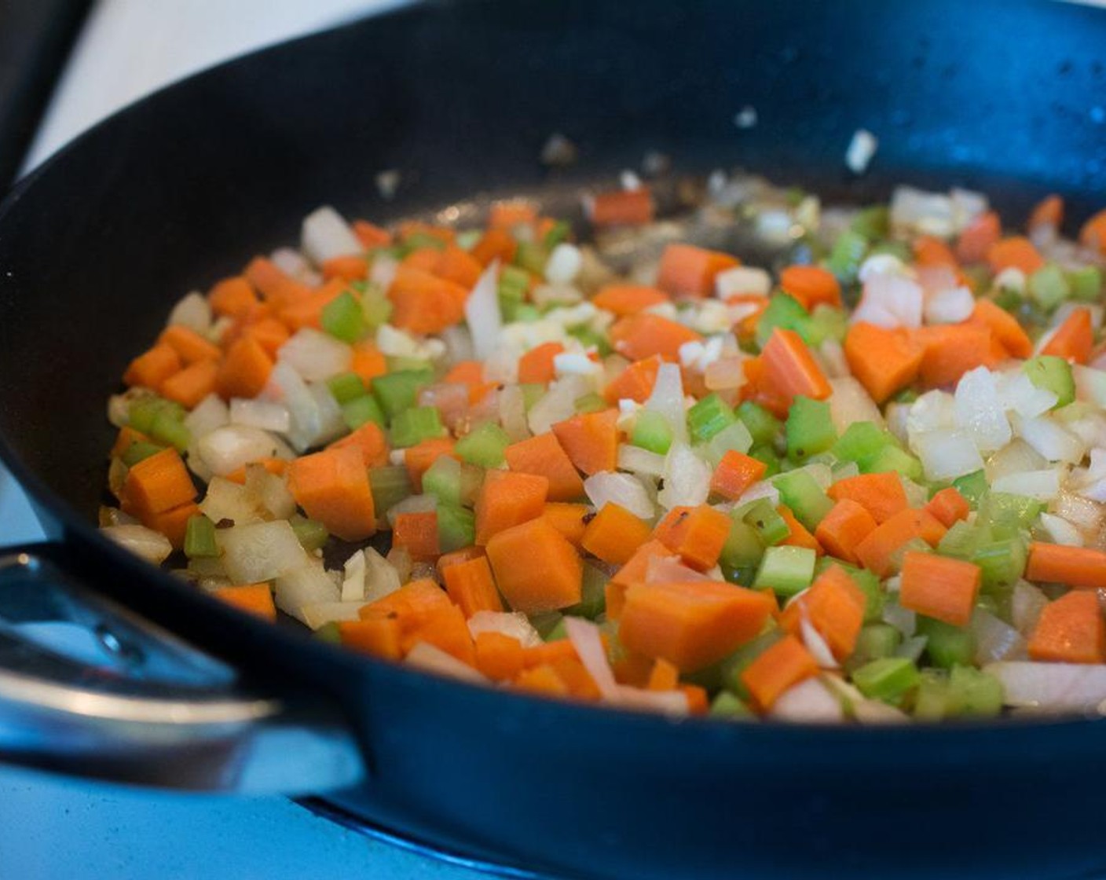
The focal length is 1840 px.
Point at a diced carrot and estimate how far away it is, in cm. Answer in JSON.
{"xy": [690, 620], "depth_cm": 24.6}
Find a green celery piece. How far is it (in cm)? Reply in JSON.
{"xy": [887, 679], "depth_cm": 25.2}
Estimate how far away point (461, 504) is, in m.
0.295
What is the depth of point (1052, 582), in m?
0.276
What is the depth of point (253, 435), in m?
0.309
